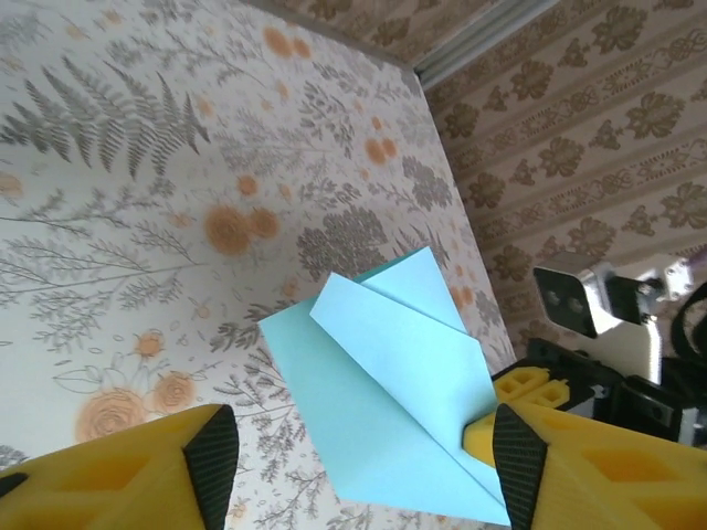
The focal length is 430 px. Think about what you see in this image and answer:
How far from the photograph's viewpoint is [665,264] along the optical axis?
22.4 cm

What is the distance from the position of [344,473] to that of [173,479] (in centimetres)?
17.3

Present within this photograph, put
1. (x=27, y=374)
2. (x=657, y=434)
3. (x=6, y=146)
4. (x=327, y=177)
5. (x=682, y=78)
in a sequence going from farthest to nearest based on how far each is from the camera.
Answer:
(x=682, y=78) → (x=327, y=177) → (x=6, y=146) → (x=27, y=374) → (x=657, y=434)

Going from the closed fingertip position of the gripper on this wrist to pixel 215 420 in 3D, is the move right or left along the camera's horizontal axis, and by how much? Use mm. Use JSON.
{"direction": "left", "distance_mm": 29}

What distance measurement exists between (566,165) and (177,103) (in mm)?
597

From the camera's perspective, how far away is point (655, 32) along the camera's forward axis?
0.61m

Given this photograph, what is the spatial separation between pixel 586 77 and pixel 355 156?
410 mm

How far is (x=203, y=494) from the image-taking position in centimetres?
7.6

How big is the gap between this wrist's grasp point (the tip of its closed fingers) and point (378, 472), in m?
0.15

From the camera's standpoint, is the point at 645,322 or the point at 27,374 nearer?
the point at 645,322

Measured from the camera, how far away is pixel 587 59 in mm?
665

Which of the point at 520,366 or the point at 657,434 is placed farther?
the point at 520,366

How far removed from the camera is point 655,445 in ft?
0.23

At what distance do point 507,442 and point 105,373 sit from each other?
27.2 cm

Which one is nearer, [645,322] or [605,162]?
[645,322]

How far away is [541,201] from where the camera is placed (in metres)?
0.73

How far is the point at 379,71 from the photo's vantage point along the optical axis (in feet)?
2.21

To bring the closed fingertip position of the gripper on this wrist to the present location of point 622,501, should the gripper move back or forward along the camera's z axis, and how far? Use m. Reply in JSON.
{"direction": "back", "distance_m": 0.039}

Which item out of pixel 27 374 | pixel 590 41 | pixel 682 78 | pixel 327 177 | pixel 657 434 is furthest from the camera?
pixel 590 41

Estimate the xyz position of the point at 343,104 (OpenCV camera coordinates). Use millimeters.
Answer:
(-19, -214, 569)

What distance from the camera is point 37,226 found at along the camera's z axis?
0.891ft

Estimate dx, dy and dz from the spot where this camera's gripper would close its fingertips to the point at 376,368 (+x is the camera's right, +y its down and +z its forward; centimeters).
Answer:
(0.7, 1.4, 11.1)

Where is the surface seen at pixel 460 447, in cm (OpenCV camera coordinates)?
(5.5, 9.7, 22.9)

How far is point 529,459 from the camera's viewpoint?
76 millimetres

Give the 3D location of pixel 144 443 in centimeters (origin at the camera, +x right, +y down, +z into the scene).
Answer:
(-3.6, 3.0, 7.2)

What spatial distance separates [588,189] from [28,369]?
73.5 centimetres

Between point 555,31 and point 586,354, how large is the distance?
0.63m
